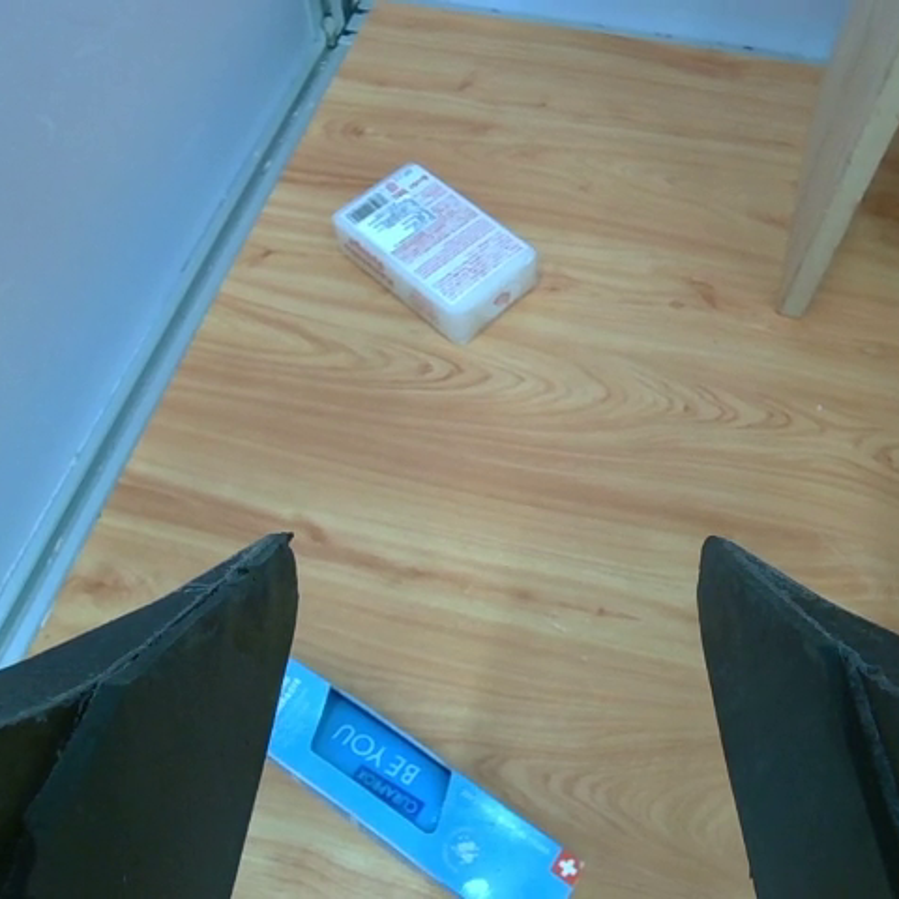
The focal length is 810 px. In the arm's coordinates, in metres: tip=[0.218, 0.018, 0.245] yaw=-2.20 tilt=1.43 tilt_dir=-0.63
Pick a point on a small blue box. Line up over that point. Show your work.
Small blue box: at (414, 804)
Where the gripper would land: (503, 777)
Offset right in the picture ≈ -0.035 m
Offset up in the picture ≈ -0.016 m
Picture right, in the arm's axes = (cos(yaw), sin(yaw)) = (cos(-2.20), sin(-2.20)) = (-0.589, -0.808)
Picture up, in the arm's axes = (-sin(yaw), cos(yaw)) = (0.808, -0.589)
Move = offset right · picture right + offset up · picture up = -0.035 · (-0.589, -0.808) + (-0.016) · (0.808, -0.589) = (0.008, 0.038) m
New position = tip + move = (0.218, 0.018) + (0.008, 0.038) = (0.226, 0.056) m
Length of the move = √(0.008² + 0.038²) = 0.039 m
Lined up before the move (within 0.02 m)? 0.039 ≥ 0.02, so no
